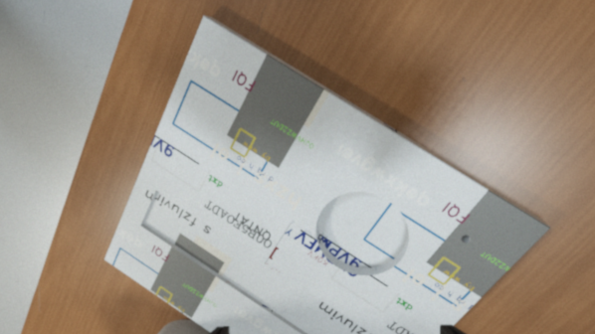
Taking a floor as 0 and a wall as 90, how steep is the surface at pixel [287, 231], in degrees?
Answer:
Approx. 0°
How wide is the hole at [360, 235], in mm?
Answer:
Approx. 49 mm
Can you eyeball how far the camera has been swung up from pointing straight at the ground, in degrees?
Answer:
Approx. 22°
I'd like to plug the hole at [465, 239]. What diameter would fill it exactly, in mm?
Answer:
Approx. 4 mm
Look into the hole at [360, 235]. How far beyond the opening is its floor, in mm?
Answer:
Approx. 8 mm
